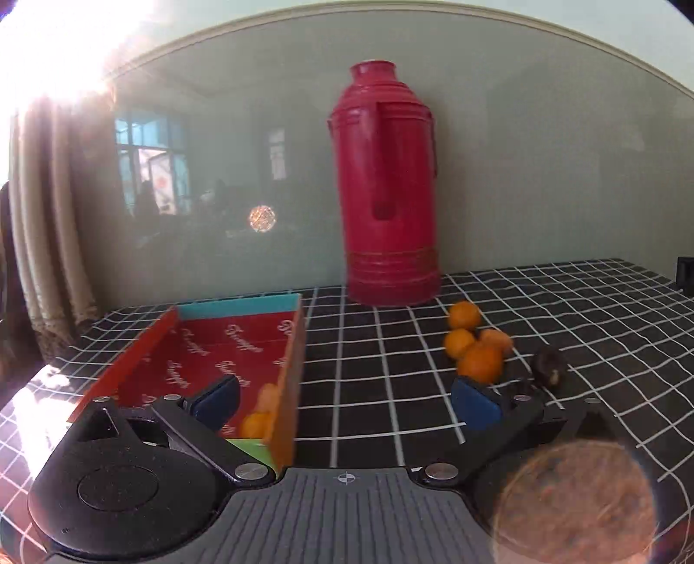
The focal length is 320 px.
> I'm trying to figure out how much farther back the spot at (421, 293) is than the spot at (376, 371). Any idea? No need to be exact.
About 145 mm.
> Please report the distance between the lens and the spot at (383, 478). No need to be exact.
60 mm from the camera.
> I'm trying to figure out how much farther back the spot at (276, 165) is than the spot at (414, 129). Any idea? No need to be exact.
The spot at (276, 165) is farther by 148 mm.
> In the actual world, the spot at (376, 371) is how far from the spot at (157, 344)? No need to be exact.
approx 242 mm
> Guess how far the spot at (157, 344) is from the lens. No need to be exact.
The depth is 317 mm.
